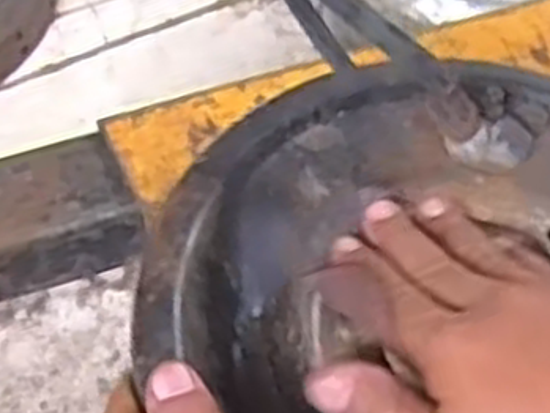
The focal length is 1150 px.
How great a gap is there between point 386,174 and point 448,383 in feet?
0.422

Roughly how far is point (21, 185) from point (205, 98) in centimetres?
11.7

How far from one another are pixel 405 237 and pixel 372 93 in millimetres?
81

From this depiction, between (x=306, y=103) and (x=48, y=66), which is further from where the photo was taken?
(x=48, y=66)

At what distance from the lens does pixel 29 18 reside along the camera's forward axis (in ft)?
2.821

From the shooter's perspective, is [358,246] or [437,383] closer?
[437,383]

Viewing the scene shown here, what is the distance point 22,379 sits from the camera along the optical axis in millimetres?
756

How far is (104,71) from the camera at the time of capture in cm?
87.1

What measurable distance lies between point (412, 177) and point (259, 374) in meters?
0.112

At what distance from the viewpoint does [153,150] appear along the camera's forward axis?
64.7 centimetres

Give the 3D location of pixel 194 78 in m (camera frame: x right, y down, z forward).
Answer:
(-0.063, -0.101, 0.900)

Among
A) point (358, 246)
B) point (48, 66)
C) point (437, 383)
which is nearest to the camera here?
point (437, 383)

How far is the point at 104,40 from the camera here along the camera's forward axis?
0.886 meters

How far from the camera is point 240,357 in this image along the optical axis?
0.450m

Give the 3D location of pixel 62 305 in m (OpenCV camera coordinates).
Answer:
(-0.144, 0.066, 0.780)

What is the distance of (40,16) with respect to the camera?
0.867 metres

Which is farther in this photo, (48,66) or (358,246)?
(48,66)

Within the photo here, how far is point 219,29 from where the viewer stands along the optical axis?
90.6 centimetres

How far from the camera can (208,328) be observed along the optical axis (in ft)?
1.468

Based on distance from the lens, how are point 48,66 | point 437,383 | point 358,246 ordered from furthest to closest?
point 48,66, point 358,246, point 437,383

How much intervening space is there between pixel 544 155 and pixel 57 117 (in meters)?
0.451

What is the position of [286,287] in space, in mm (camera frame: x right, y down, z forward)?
(4, 33, 469)

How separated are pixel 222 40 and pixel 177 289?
0.494 m
